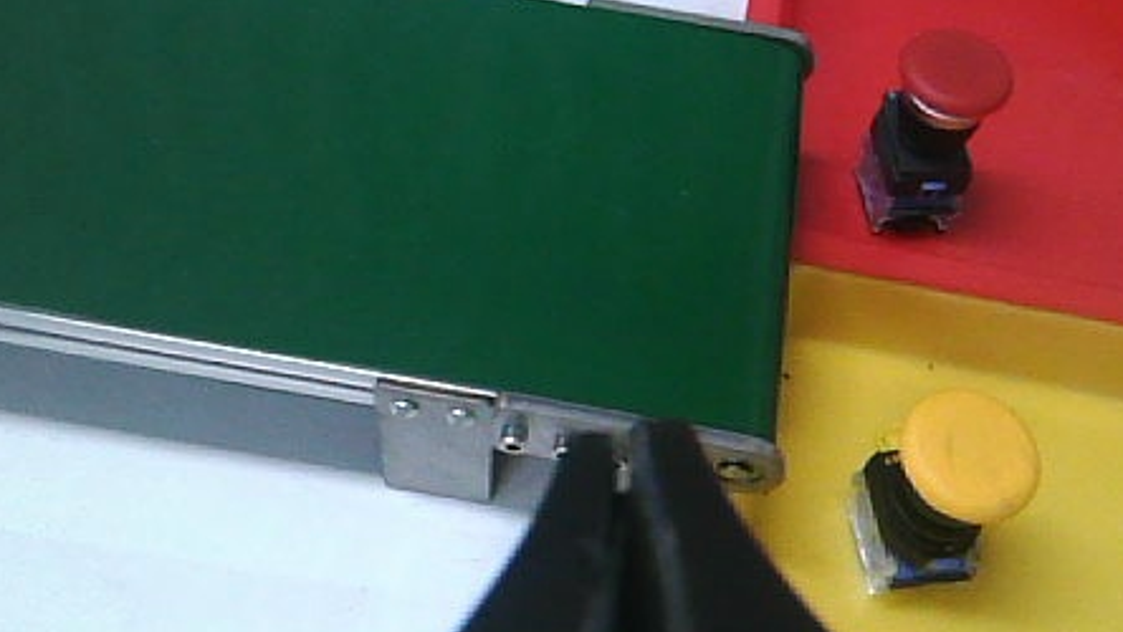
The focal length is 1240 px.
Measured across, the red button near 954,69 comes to 4 cm.
